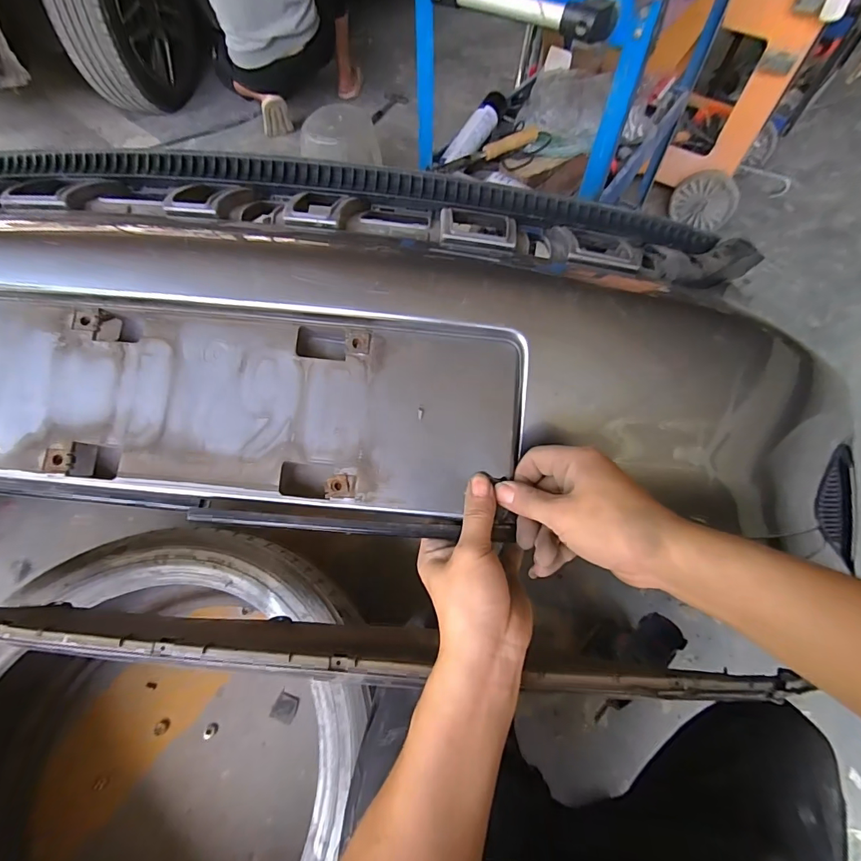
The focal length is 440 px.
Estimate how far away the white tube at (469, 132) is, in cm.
95.0
